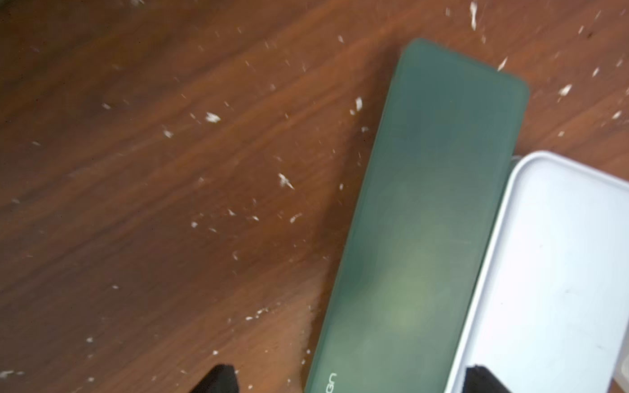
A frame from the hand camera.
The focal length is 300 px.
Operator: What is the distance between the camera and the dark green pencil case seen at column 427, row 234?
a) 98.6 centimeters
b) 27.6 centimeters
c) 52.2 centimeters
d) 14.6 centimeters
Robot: d
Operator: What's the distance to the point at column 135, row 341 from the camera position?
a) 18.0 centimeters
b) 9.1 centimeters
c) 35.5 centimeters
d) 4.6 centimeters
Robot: a
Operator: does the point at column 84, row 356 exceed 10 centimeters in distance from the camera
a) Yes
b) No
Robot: a
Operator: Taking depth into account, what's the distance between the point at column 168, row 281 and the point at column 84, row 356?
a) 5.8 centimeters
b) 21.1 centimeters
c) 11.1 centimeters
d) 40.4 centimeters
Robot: a
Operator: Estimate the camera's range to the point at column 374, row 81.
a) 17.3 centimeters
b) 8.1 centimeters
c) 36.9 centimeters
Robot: a
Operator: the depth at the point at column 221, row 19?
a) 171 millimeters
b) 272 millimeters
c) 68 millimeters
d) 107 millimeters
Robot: a
